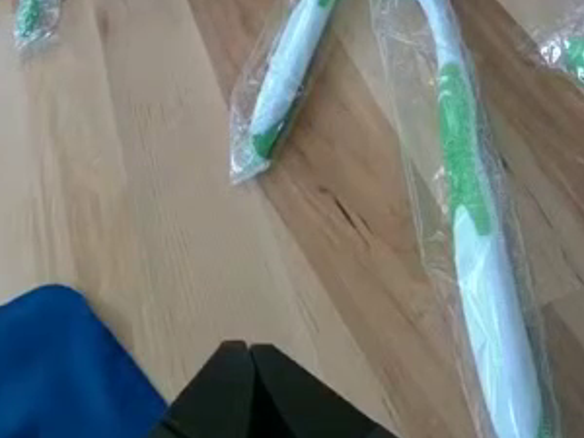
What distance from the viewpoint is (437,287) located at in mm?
163

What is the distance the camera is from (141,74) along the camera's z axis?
258 millimetres

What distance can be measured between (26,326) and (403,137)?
5.47 inches

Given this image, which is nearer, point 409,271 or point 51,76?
point 409,271

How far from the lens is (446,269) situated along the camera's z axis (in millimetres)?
165

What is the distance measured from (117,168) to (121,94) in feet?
0.131

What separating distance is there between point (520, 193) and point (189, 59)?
14.0 cm

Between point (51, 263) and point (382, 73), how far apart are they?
0.131m

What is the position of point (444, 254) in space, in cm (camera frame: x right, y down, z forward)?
(3.8, 0.9, 16.7)

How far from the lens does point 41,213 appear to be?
23.8cm

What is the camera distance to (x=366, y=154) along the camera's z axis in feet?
0.632

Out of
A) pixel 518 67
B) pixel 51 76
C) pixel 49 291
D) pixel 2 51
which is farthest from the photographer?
pixel 2 51

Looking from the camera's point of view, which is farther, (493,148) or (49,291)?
(49,291)

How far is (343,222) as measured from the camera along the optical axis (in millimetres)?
183

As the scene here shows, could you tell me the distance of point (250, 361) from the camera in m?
0.094

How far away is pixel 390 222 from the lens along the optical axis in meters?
0.178

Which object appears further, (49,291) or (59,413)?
(49,291)

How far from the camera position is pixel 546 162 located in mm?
170

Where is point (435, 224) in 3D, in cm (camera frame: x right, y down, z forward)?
(3.6, 0.2, 17.2)

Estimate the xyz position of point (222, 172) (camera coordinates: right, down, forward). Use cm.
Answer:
(-2.4, -1.5, 21.2)

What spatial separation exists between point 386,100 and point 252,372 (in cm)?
13.0

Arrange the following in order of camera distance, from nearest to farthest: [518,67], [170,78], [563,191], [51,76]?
[563,191] < [518,67] < [170,78] < [51,76]

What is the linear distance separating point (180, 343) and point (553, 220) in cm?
10.3
